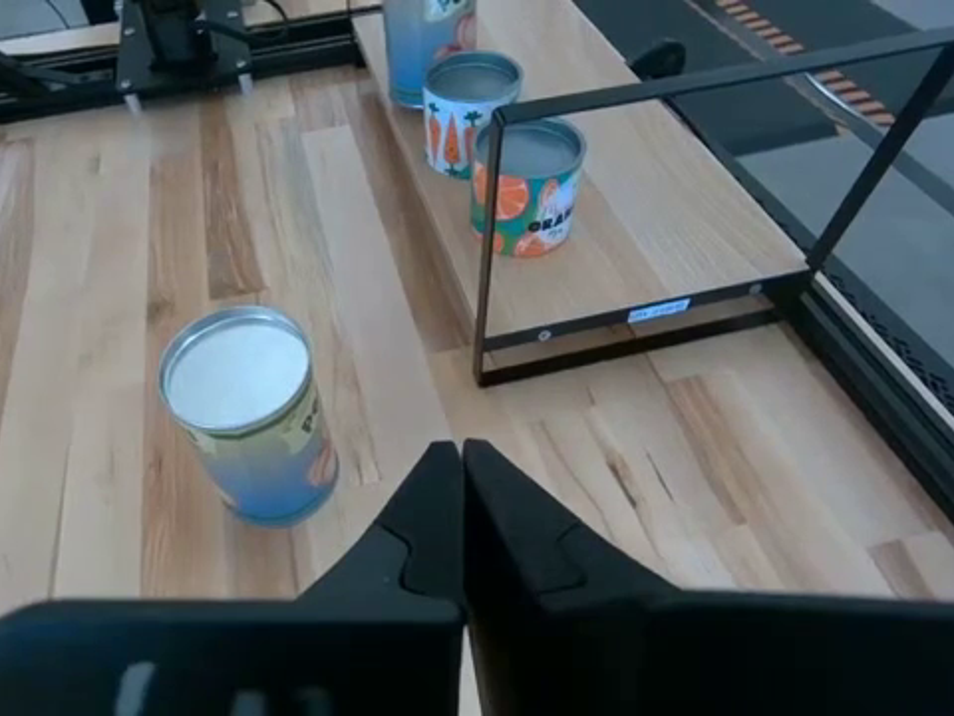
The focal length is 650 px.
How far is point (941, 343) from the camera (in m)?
1.438
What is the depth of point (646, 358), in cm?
39.3
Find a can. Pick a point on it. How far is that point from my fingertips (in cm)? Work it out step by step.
Where the fingertips would meet: at (452, 472), depth ≈ 10.9 cm
Can: at (237, 380), depth ≈ 28.4 cm
Forward = object depth - fingertip depth = 28.4 - 10.9 = 17.5 cm
Right of the fingertips ≈ -7.8 cm
Down from the fingertips ≈ -1.0 cm
Total distance = √(forward² + right² + down²) = √(17.5² + (-7.8)² + (-1.0)²) = 19.2 cm
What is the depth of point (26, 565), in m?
0.334
